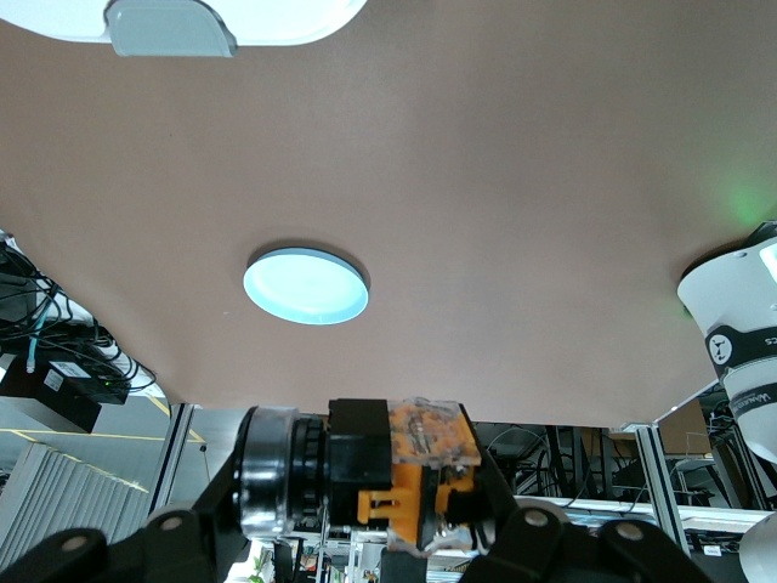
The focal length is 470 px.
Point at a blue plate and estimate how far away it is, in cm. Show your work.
Location: (307, 284)
Opposite edges: (243, 278), (368, 294)
Span in pixels = √((368 − 243)² + (294 − 278)²) = 126 px
True span ≈ 18.3 cm
Distance = focal length × true span / span in pixels = 470 × 18.3 / 126 = 68.3 cm
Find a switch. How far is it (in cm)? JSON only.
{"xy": [376, 479], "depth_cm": 12.1}
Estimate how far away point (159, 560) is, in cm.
9.5
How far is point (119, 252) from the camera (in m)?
0.66
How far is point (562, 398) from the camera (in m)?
1.02
